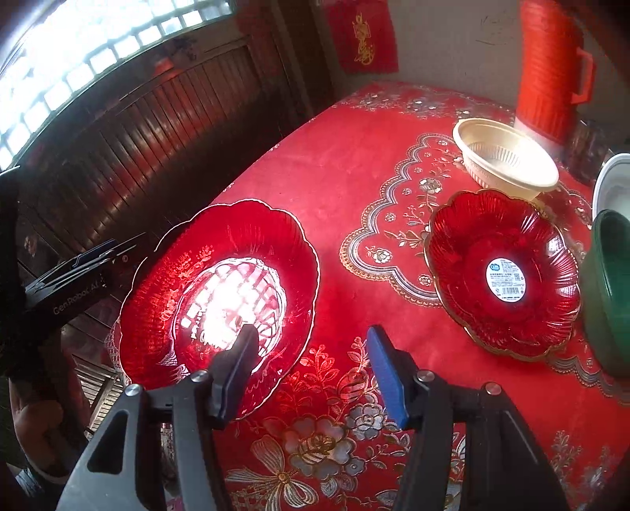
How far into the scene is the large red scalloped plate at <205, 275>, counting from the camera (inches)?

9.5 inches

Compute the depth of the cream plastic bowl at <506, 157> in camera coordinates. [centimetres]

23.2 centimetres

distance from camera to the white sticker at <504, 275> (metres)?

0.162 metres

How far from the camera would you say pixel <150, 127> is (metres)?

0.346 metres

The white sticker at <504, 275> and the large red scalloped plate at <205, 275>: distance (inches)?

11.5 inches

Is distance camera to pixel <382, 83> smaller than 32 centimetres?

no

